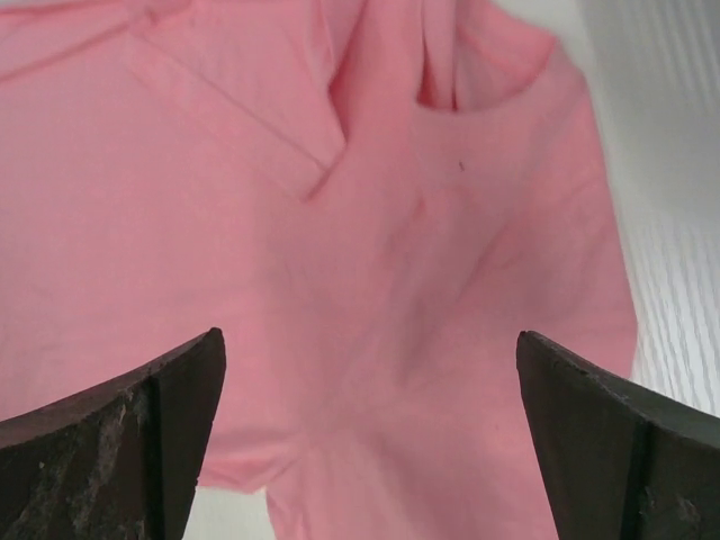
Between the spot at [545, 464] and the spot at [468, 503], the more distant from the lens is the spot at [468, 503].
The spot at [682, 29] and the spot at [345, 125] sit about 16.6 centimeters from each other.
Checking the spot at [233, 443] against the spot at [682, 29], the one with less depth is the spot at [682, 29].
The real-world distance between the spot at [468, 503] and the spot at [452, 439] is approximately 3.3 centimeters.
distance from the spot at [545, 464] to the spot at [199, 223] is roughly 24.8 centimeters
The extra depth of the spot at [199, 223] over the spot at [452, 439] is 6.1 centimeters.
